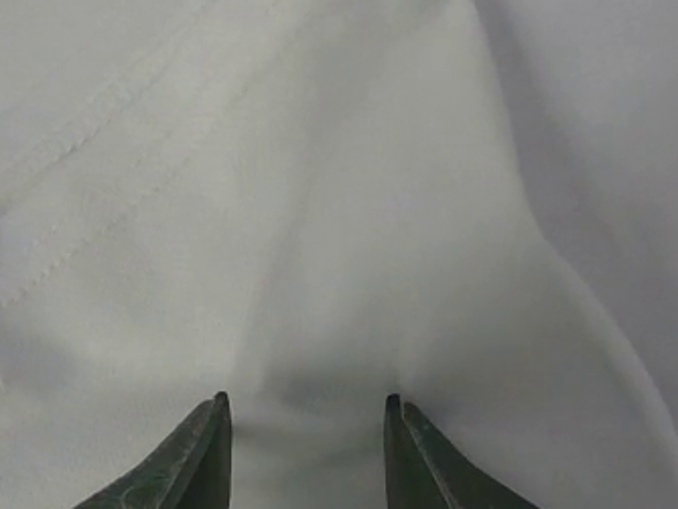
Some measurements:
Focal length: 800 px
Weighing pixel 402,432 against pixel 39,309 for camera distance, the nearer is pixel 402,432.
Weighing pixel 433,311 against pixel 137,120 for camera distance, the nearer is pixel 433,311.
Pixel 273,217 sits sixteen centimetres from the camera.
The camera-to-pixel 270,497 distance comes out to sixteen centimetres.
